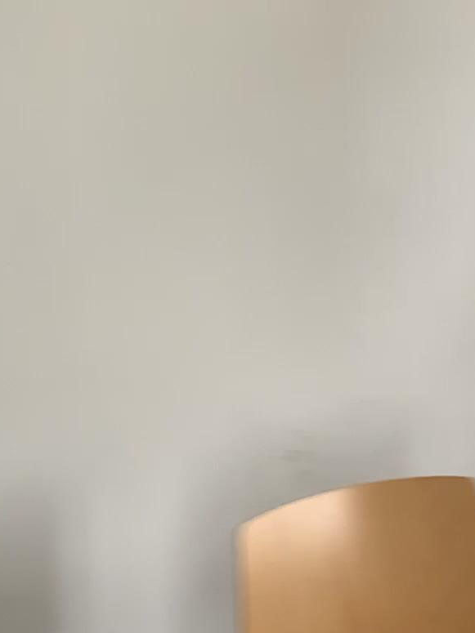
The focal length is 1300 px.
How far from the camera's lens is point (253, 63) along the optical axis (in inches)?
92.4

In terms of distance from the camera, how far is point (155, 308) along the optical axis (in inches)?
92.9

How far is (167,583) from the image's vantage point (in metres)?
2.52

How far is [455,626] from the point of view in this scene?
6.56 feet

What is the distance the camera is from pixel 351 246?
2.54 m

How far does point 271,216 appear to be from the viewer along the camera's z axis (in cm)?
244

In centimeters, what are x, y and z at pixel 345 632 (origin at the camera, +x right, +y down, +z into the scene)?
(16, 46, 191)

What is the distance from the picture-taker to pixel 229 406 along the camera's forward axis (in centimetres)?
249

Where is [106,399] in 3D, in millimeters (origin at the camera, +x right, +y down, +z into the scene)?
(-238, 151, 2355)

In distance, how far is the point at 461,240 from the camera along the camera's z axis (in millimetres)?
2667

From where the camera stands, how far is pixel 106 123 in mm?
2230

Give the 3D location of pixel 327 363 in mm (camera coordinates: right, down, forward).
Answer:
(175, 92, 2575)
